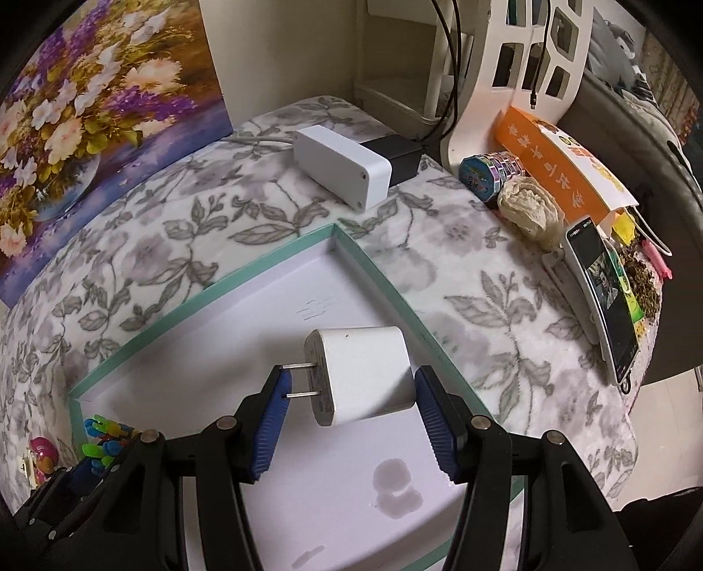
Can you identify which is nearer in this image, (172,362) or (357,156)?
(172,362)

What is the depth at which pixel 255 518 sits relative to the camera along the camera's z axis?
129 millimetres

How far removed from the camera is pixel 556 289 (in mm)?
210

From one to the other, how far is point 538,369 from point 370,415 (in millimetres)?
162

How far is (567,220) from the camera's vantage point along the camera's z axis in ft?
0.733

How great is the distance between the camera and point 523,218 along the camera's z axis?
0.705 ft

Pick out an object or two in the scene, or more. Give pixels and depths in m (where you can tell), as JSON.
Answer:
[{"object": "flower painting", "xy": [88, 109]}, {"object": "orange carton", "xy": [563, 171], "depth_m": 0.214}, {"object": "white box", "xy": [343, 164], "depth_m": 0.214}, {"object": "spinner", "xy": [96, 450]}, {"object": "phone", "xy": [606, 302]}, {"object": "white plug-in charger", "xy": [365, 378], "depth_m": 0.107}]

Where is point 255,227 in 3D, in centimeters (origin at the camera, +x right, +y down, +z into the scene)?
(-8.8, -6.9, 23.3)

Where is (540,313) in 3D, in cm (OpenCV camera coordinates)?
(17.0, 1.0, 19.8)

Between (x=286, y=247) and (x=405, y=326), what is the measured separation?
0.100 metres

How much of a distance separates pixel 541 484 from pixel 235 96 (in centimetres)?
52.9

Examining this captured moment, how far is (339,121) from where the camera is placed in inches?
12.72

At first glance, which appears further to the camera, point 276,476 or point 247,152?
point 247,152

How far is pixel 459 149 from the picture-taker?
0.273m

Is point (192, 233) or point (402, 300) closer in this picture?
point (402, 300)

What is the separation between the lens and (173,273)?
0.212 meters

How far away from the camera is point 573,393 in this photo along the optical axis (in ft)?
0.541

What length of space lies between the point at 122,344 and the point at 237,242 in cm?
14.8
